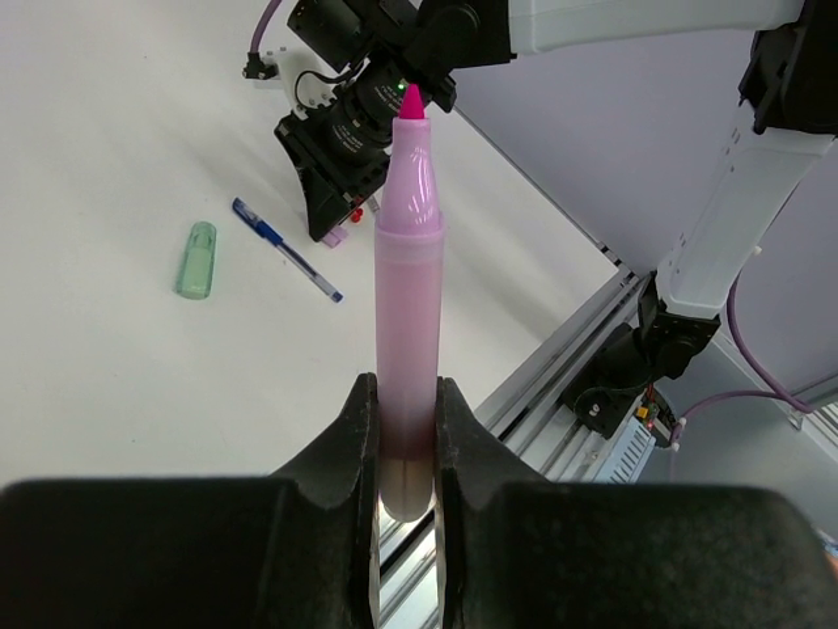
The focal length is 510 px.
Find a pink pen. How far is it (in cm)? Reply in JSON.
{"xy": [409, 219], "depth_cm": 9.8}
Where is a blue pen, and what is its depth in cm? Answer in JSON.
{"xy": [240, 206], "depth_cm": 50.9}
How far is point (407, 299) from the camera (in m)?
0.105
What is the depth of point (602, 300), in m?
0.730
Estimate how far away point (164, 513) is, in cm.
3.2
